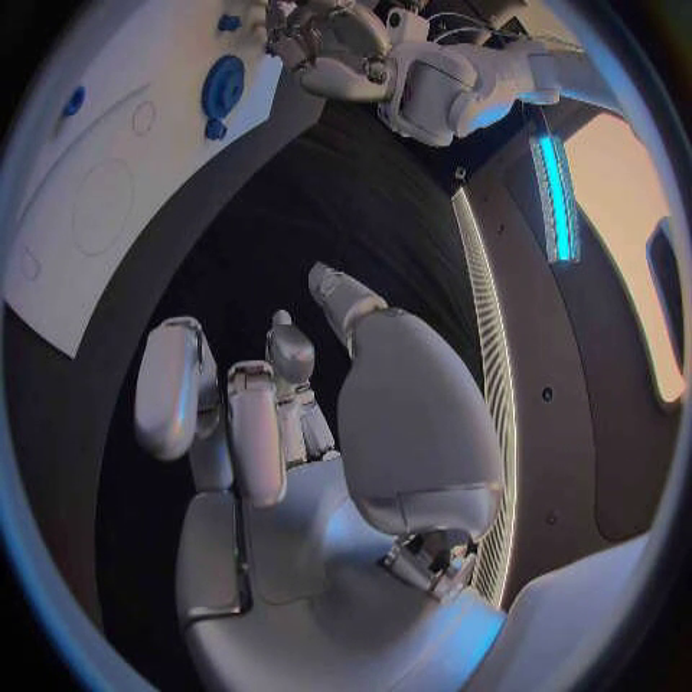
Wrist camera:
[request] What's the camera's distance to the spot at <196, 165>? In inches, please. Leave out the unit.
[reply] 6.1
